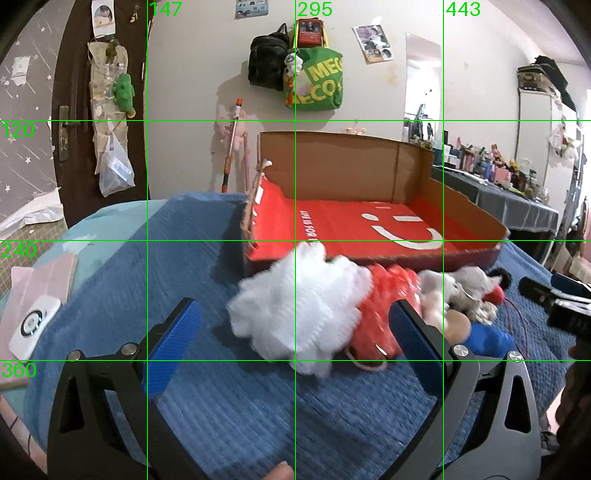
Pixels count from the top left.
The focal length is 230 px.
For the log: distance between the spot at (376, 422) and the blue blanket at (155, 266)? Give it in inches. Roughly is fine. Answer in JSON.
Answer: {"answer_in": 11}
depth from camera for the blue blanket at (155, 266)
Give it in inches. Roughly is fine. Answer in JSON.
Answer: {"answer_in": 9}
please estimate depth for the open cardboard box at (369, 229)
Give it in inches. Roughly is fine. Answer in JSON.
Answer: {"answer_in": 14}
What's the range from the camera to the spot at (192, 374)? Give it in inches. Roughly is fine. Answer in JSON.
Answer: {"answer_in": 5}
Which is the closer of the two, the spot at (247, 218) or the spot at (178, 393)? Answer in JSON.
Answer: {"answer": "spot at (178, 393)"}
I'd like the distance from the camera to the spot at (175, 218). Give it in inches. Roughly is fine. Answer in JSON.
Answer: {"answer_in": 14}
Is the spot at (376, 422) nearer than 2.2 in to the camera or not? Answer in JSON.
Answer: {"answer": false}
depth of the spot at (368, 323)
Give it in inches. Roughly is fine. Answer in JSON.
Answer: {"answer_in": 5}
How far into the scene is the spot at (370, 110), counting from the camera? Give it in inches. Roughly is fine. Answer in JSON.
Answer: {"answer_in": 47}
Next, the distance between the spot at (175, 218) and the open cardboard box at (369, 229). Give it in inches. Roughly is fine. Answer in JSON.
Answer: {"answer_in": 13}
